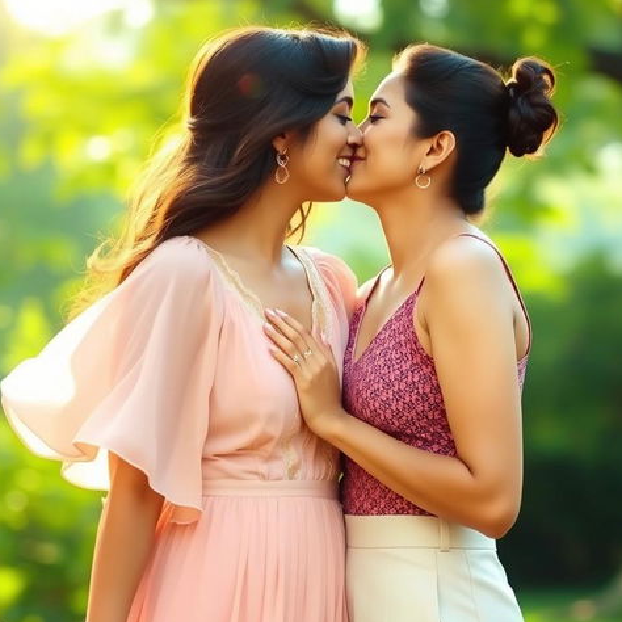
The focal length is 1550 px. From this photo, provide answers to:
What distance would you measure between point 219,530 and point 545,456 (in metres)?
14.0

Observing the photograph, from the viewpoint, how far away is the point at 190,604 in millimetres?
3349

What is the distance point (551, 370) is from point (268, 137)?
13.9 m

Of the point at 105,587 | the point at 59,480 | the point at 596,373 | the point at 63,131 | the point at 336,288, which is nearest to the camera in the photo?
the point at 105,587

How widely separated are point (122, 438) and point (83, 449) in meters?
0.13

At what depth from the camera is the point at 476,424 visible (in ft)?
11.0

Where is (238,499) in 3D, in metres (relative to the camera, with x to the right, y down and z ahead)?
(-0.16, 0.42, 3.42)

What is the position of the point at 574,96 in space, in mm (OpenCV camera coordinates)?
(2358, -1923, 13843)

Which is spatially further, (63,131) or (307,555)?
(63,131)

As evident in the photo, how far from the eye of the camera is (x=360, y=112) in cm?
1026

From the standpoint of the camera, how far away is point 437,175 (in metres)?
3.72

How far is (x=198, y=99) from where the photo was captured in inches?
141

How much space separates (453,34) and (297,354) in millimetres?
8110

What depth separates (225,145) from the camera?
11.8 ft

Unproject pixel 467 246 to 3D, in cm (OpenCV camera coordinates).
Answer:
(35, -15, 347)

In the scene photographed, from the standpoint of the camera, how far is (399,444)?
11.3ft

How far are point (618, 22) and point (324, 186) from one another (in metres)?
11.9

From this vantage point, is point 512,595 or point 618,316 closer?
point 512,595

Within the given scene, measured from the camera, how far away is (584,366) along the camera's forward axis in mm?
17180

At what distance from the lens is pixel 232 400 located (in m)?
3.40

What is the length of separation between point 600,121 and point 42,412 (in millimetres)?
10413

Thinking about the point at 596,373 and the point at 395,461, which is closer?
the point at 395,461

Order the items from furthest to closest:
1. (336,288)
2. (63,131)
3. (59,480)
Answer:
(63,131) → (59,480) → (336,288)
